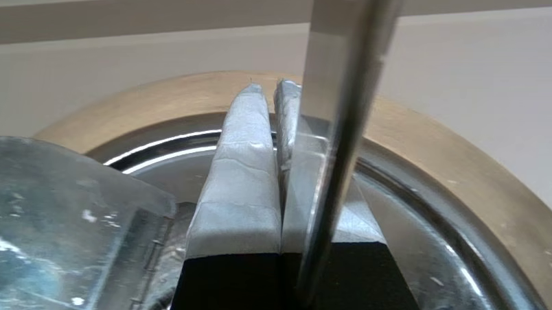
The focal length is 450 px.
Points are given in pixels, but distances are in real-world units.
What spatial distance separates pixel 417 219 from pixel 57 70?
21.2cm

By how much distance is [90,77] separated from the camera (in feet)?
0.813

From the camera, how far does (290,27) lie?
0.277m

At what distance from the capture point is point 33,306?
0.424ft

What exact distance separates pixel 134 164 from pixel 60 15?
11.3 cm

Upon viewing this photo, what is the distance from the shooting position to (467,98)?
25.2 centimetres

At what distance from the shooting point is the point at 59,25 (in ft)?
0.839

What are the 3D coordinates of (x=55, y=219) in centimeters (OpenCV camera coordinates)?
(-7.4, 2.2, 14.4)

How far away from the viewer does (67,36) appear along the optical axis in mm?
262

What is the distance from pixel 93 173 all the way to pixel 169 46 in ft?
0.420

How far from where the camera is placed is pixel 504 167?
230 millimetres

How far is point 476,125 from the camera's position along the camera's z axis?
24.2cm

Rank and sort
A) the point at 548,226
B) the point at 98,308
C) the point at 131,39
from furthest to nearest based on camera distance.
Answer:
the point at 131,39 → the point at 548,226 → the point at 98,308

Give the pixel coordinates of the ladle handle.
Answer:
[360,43]

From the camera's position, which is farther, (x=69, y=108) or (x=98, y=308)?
(x=69, y=108)

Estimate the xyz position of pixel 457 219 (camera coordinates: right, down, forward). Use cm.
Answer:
(7.8, 2.7, 20.4)

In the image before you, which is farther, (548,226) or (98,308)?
(548,226)

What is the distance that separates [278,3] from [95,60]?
115mm
